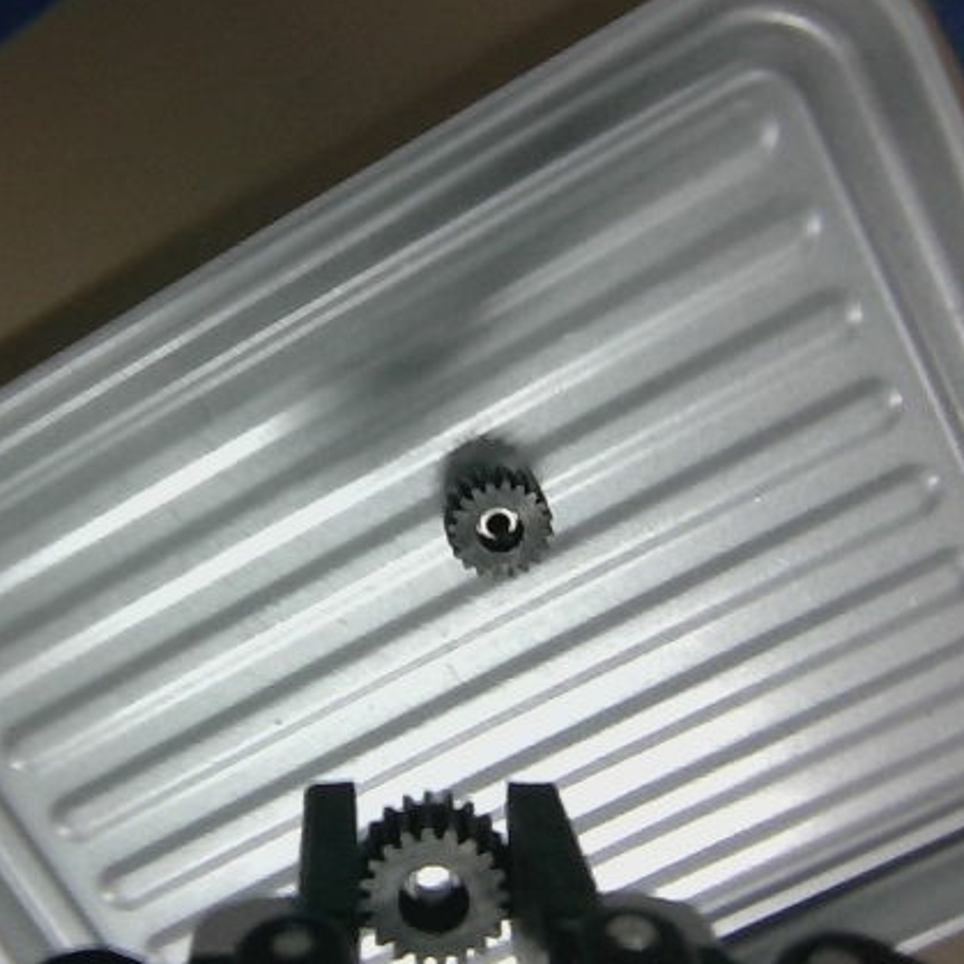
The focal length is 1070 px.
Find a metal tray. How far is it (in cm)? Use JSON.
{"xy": [707, 265], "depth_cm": 21.0}
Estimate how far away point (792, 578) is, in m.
0.22
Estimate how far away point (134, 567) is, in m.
0.23
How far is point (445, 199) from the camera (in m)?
0.21
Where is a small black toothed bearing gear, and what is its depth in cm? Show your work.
Location: (431, 857)
Opposite edges: (434, 794), (434, 962)
Apparent size = 962 − 794 = 168 px
Actual size ≈ 2.1 cm
Depth = focal length × actual size ÷ apparent size = 1070 × 2.1 ÷ 168 = 13.4 cm
